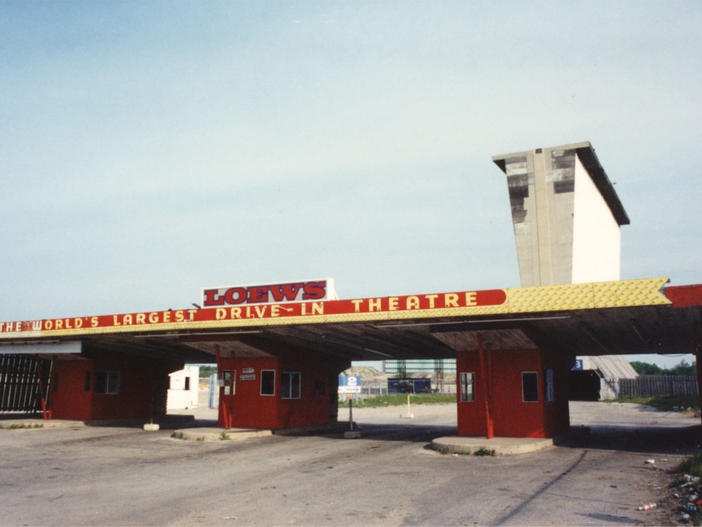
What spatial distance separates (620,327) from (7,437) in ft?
79.0

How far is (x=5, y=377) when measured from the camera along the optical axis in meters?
35.7

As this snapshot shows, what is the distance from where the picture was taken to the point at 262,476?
49.5 feet

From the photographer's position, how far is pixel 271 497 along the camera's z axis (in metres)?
12.3

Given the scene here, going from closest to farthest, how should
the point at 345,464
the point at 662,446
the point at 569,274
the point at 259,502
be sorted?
the point at 259,502 → the point at 345,464 → the point at 662,446 → the point at 569,274

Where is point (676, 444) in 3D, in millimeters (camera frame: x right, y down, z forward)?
(11220, 6232, 21252)

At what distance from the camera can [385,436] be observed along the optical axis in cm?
2546

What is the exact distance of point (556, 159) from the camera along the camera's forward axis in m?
45.3

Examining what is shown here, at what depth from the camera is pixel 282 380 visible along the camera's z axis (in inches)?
1067

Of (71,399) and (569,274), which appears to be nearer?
(71,399)

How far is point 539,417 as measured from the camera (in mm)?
21286

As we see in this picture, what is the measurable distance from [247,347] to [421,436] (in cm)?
819

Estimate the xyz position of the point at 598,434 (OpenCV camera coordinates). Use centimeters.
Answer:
(1035, 717, 2571)

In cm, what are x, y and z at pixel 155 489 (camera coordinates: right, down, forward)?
(-425, 493, 1328)

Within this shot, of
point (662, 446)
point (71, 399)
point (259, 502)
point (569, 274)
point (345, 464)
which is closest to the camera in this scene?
point (259, 502)

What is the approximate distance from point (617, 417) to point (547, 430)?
1961cm

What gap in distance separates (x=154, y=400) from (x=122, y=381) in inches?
112

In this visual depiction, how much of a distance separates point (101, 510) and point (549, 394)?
1638 cm

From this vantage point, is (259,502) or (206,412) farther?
(206,412)

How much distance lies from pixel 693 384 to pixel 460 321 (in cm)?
4866

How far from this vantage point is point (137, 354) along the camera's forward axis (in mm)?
33634

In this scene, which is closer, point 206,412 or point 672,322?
point 672,322

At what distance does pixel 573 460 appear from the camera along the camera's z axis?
17141mm
